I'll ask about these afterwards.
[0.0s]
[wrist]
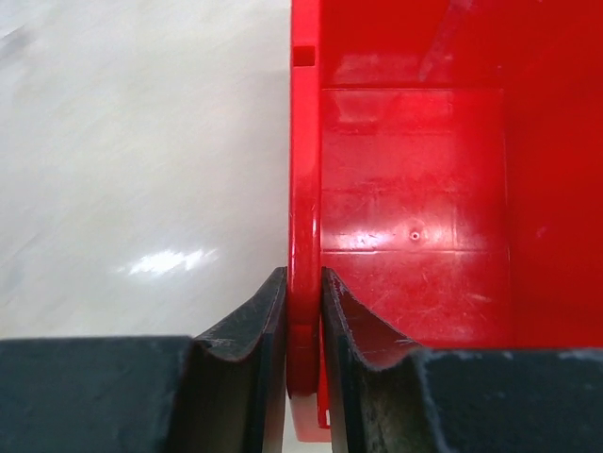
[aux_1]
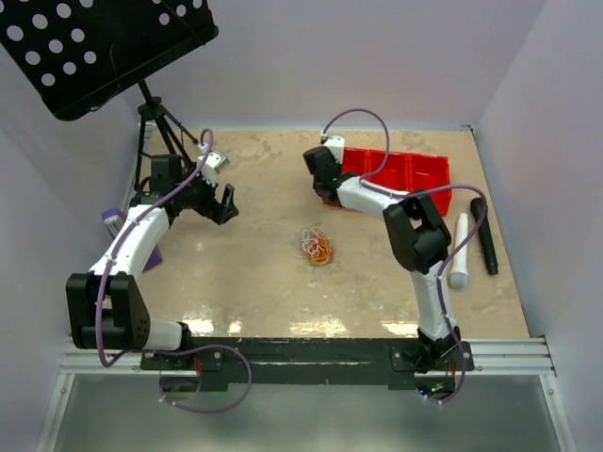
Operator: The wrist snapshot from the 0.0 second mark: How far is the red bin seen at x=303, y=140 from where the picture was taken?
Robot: 11.8 cm
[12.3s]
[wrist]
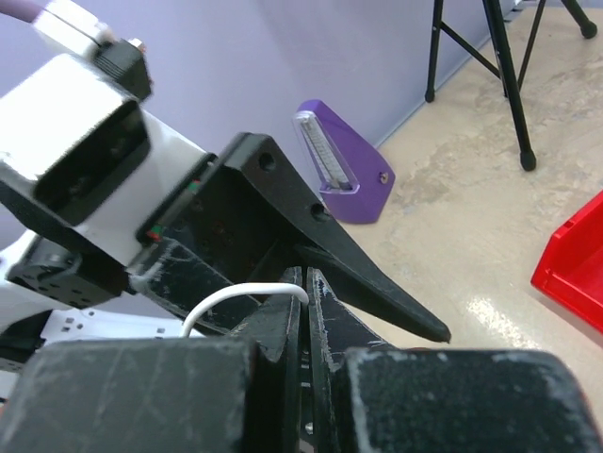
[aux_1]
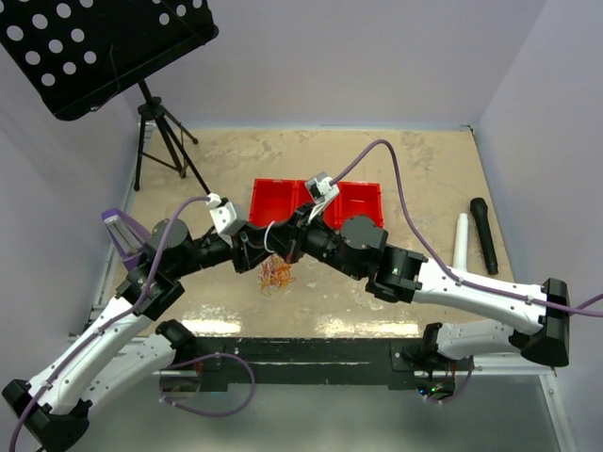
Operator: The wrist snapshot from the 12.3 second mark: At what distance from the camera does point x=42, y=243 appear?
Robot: 25.0 cm
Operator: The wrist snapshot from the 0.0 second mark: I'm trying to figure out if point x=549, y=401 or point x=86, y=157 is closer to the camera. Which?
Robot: point x=549, y=401
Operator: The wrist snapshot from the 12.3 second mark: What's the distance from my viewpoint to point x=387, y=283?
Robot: 16.0 cm
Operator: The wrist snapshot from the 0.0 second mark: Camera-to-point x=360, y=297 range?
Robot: 18.9 cm
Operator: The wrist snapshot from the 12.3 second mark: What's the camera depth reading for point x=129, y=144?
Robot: 12.4 cm
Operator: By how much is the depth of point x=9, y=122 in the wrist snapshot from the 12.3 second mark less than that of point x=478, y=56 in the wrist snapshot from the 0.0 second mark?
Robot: 8.0 cm
